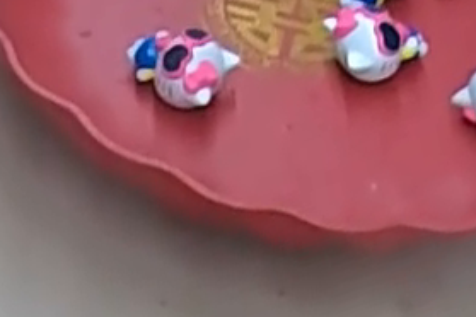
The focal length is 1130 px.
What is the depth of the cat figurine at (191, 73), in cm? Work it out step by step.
Edges: (134, 41), (212, 101)
Real size ~ 3.3 cm
Apparent size = sqrt((212 - 134)**2 + (101 - 41)**2) = 98 px
Depth = focal length * real size / apparent size = 1130 * 3.3 / 98 = 38.1 cm
